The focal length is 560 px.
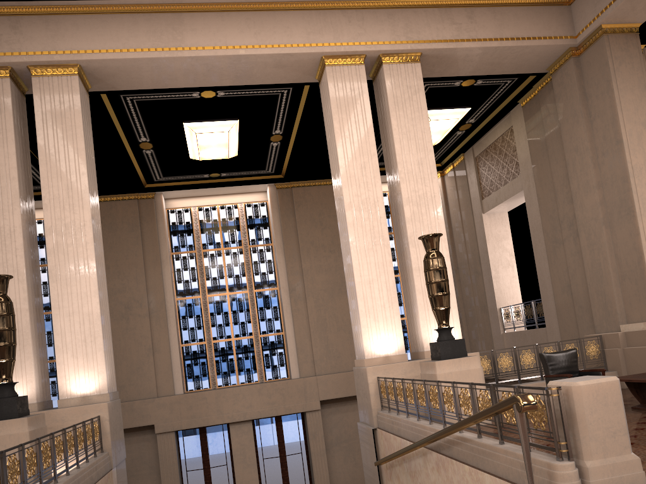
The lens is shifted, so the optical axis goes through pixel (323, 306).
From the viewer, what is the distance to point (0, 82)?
28.5 ft

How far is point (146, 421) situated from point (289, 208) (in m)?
7.09

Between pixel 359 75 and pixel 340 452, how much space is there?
1033 centimetres

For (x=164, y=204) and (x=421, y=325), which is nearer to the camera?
(x=421, y=325)

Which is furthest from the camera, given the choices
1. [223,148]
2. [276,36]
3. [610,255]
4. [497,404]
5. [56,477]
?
[223,148]

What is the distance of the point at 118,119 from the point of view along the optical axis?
37.0 ft

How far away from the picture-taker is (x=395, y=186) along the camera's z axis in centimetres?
989

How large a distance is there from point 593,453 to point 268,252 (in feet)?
43.8

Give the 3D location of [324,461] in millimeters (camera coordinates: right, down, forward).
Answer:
(43, 4281, 15246)

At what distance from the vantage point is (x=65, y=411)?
8078 mm

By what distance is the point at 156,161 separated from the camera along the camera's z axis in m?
13.7

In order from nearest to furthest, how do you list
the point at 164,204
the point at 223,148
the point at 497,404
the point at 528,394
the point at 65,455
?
the point at 528,394 < the point at 497,404 < the point at 65,455 < the point at 223,148 < the point at 164,204

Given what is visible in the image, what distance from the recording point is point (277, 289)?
16.5m

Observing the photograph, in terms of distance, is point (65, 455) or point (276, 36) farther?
point (276, 36)

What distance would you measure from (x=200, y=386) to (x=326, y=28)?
10105 millimetres

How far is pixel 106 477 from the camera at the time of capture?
7610 mm

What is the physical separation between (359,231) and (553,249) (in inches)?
199

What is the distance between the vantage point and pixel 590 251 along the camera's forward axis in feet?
34.6

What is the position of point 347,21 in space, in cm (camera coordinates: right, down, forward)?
(43, -492, 960)

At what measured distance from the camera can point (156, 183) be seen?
15.3 m

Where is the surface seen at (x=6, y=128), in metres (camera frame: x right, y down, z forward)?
(-4.92, -2.75, 8.64)

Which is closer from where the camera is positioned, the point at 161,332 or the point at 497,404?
the point at 497,404

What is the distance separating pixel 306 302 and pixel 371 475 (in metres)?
7.47
